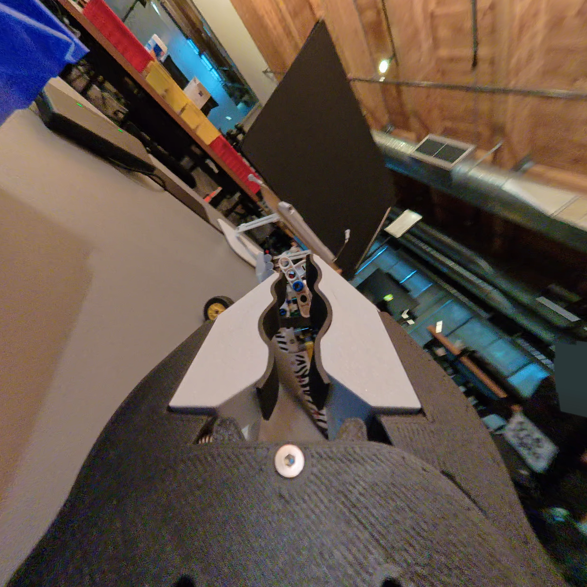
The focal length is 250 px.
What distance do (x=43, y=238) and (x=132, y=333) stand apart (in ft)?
0.274

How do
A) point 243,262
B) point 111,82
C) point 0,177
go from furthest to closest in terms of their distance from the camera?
point 111,82 → point 243,262 → point 0,177

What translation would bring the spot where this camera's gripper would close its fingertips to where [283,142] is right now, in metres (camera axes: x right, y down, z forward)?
(-0.018, -0.258, 0.291)

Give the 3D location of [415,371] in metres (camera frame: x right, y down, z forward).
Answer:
(0.037, 0.023, 0.074)

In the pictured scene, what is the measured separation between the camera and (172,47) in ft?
15.428

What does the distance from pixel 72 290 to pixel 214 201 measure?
6.880 ft

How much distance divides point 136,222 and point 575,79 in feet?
12.120

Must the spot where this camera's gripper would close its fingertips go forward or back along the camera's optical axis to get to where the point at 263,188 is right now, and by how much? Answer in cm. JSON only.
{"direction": "forward", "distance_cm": 29.7}

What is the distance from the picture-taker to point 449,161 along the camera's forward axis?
2883 mm

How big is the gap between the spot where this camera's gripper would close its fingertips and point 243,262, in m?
0.377

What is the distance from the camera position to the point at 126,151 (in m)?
0.331

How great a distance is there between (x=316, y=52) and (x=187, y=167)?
211.1 centimetres

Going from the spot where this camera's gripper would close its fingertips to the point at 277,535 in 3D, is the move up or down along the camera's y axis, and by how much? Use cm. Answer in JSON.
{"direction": "down", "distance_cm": 5.5}

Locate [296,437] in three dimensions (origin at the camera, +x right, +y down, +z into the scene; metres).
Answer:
(0.003, 0.130, 0.223)

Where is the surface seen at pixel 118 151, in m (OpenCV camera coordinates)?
(-0.230, -0.187, 0.325)

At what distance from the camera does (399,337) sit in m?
0.086

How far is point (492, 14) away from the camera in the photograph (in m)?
2.283

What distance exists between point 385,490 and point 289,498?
18 millimetres

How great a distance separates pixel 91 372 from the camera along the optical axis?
12.4cm

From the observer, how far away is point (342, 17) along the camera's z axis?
3419 mm

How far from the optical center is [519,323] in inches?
187.93

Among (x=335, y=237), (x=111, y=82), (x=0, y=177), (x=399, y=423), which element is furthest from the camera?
(x=111, y=82)

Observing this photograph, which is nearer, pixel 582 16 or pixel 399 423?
pixel 399 423

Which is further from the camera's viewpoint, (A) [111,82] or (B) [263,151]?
(A) [111,82]

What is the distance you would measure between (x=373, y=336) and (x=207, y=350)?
0.185 ft

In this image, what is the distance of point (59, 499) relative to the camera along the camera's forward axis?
86 millimetres

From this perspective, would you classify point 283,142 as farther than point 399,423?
Yes
